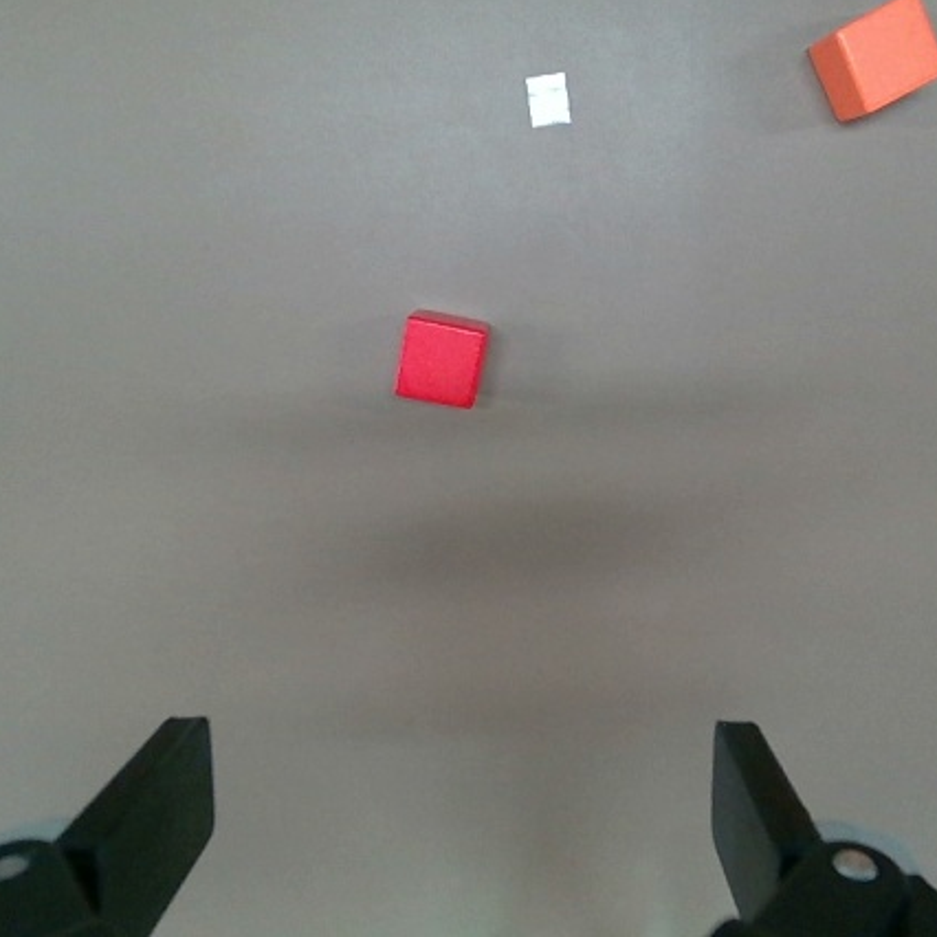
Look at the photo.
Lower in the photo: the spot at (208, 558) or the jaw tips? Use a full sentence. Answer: In the photo, the jaw tips appear lower than the spot at (208, 558).
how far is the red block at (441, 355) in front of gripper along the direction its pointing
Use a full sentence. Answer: Along where the gripper points, the separation between its tips and the red block at (441, 355) is 35.4 cm.
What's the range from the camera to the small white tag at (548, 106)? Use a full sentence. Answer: The camera is separated from the small white tag at (548, 106) by 52.3 cm.
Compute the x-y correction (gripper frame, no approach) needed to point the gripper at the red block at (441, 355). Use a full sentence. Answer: It's 3.7 cm to the left and 6.9 cm up in the gripper's frame.
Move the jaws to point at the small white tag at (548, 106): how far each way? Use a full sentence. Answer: Along its own axes, the gripper should go toward the small white tag at (548, 106) by 2.8 cm to the right and 22.2 cm up.
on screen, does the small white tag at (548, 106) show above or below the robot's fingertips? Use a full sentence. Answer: The small white tag at (548, 106) appears above the robot's fingertips in the picture.
